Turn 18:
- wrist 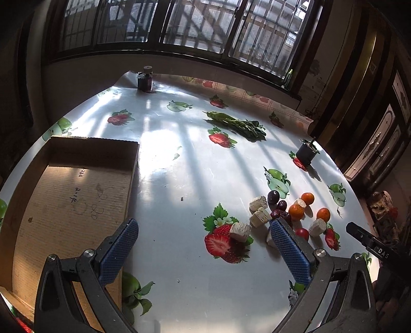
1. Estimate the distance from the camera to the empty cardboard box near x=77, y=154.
0.222 metres.
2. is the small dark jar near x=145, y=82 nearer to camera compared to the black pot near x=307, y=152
No.
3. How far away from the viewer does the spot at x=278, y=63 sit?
1.035 metres.
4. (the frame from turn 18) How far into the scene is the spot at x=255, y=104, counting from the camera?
0.602 metres.
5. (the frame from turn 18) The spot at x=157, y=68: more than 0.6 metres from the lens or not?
Yes.
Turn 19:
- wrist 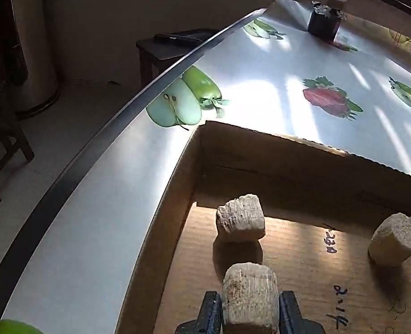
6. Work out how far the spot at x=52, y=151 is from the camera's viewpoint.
1.291 metres.
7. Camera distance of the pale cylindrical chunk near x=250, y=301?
0.096 metres.
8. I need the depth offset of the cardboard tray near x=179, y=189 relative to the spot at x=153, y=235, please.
0.030 metres.
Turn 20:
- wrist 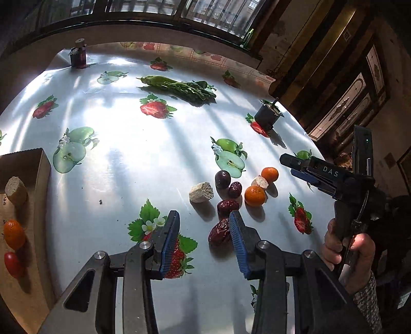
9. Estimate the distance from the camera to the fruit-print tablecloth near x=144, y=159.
0.211 metres.
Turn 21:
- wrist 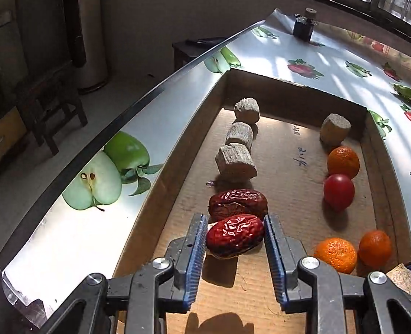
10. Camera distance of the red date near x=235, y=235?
0.109 metres.
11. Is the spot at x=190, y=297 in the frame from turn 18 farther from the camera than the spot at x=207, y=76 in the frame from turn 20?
No.
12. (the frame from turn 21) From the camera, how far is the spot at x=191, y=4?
1.203 metres.
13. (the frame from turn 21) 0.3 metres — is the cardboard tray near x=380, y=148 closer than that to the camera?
Yes.
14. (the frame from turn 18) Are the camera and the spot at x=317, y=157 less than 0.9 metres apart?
Yes.
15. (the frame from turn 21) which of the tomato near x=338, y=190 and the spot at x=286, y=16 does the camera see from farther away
The spot at x=286, y=16.
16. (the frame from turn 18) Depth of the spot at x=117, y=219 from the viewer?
0.182 metres.
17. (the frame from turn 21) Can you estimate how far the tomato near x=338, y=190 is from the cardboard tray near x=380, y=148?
0.099 metres.
